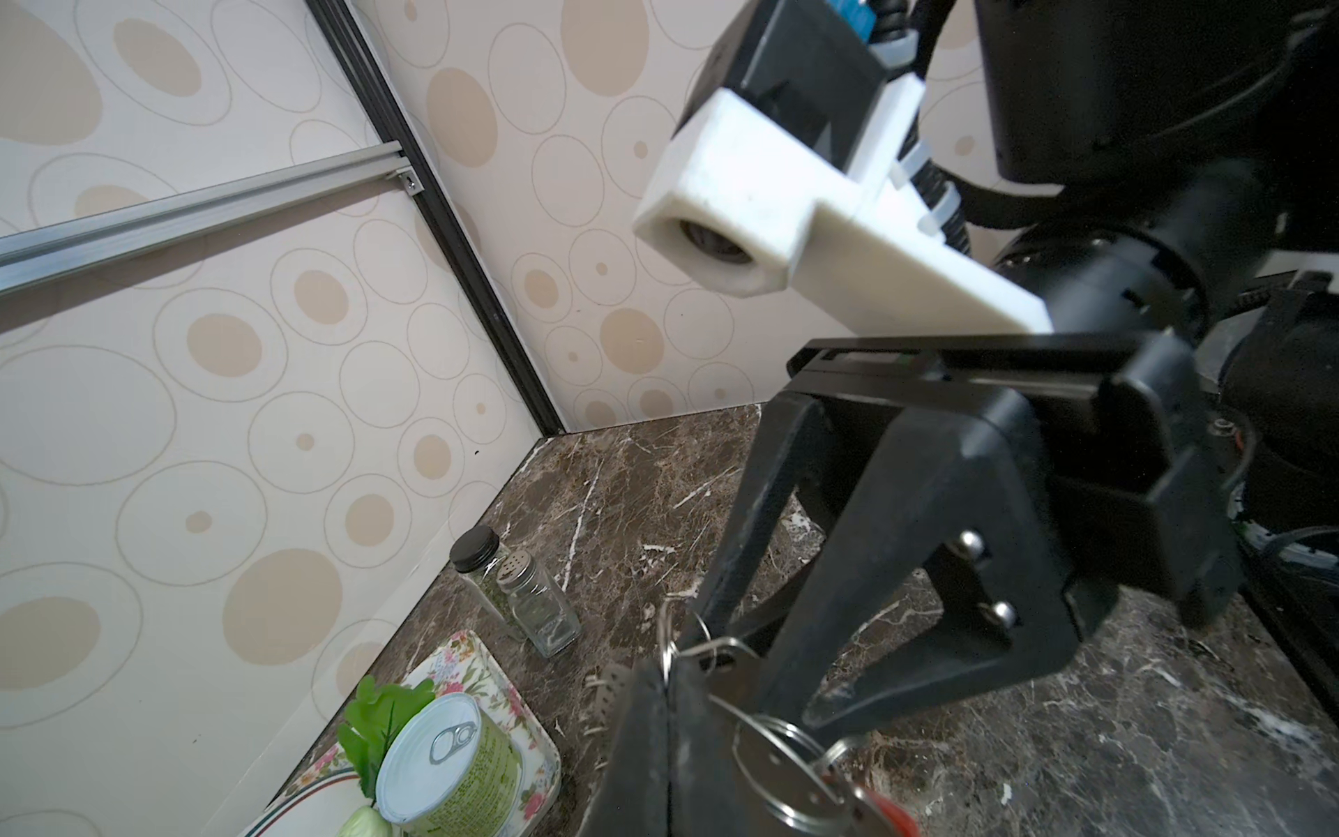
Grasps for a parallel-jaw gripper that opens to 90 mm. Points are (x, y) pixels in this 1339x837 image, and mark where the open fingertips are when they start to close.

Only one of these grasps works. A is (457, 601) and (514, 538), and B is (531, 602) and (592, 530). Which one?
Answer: A

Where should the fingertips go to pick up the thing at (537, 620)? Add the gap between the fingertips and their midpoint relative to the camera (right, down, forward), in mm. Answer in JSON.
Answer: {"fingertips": [[459, 587], [547, 559]], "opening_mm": 90, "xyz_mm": [-144, 130, 420]}

